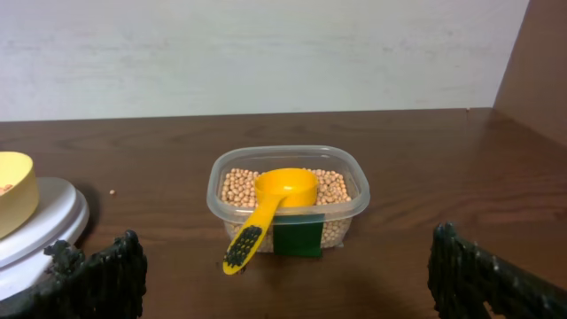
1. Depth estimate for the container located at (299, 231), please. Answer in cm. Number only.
27.0
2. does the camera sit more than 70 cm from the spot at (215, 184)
no
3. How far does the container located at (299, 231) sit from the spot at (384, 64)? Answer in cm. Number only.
45.3
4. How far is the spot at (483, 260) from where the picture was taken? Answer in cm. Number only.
7.2
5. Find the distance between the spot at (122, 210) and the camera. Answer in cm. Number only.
35.9
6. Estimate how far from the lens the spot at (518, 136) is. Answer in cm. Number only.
52.2
